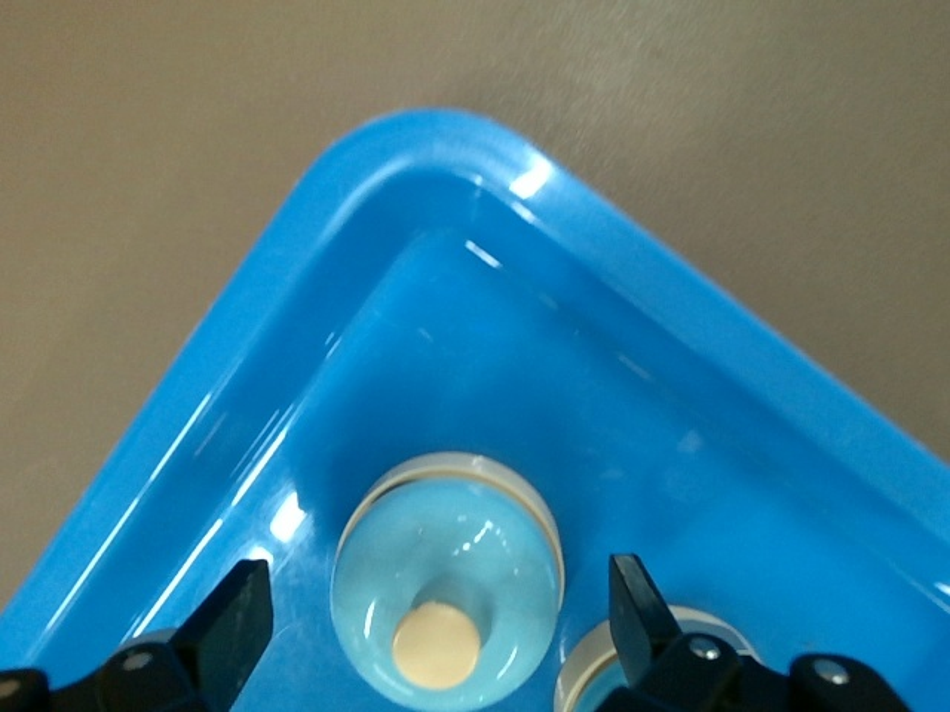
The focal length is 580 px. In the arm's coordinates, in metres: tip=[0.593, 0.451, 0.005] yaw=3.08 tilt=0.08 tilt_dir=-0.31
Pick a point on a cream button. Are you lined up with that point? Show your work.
Cream button: pixel (437, 645)
Going straight down, the gripper lands at: (440, 567)
Gap right in the image ~ 0.003 m
Gap up in the image ~ -0.005 m
Image right, in the arm's axes = (cos(yaw), sin(yaw)) = (cos(3.08), sin(3.08)) = (-0.998, 0.062)
Image up, in the arm's axes = (-sin(yaw), cos(yaw)) = (-0.062, -0.998)
Move = gap right * image right + gap up * image up = 0.003 * (-0.998, 0.062) + (-0.005) * (-0.062, -0.998) = (-0.003, 0.005) m
Goal = tip + move = (0.593, 0.451) + (-0.003, 0.005) = (0.590, 0.456) m
Distance to move = sqrt((-0.003)**2 + 0.005**2) = 0.006 m
Lined up (within 0.02 m)? 0.006 < 0.02, so yes
